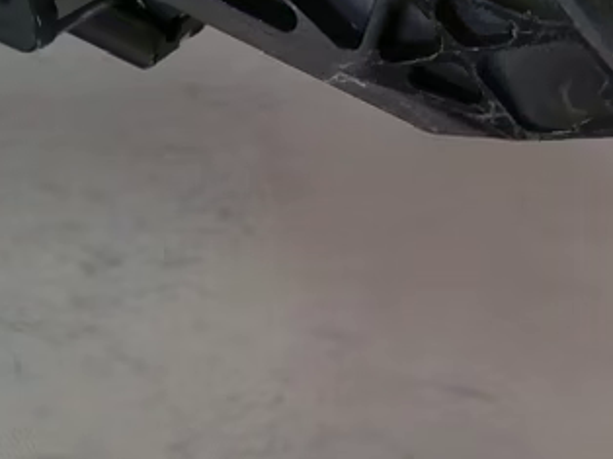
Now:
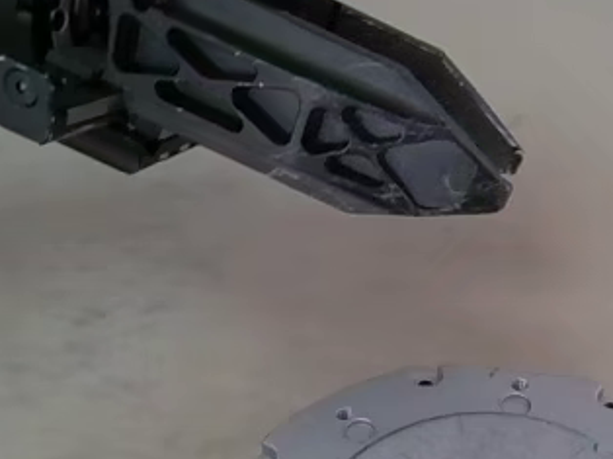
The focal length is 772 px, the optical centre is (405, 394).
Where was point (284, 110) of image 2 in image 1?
moved
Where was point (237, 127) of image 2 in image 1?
moved
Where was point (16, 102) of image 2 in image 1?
moved
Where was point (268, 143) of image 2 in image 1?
moved
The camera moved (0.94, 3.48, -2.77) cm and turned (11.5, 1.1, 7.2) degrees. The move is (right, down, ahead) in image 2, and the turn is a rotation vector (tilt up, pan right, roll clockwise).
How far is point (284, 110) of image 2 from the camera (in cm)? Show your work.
Same point in image 1: it moved, so can't triangulate
Depth ≈ 13.4 cm
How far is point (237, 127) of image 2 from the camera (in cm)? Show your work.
Same point in image 1: it moved, so can't triangulate
Depth ≈ 13.9 cm
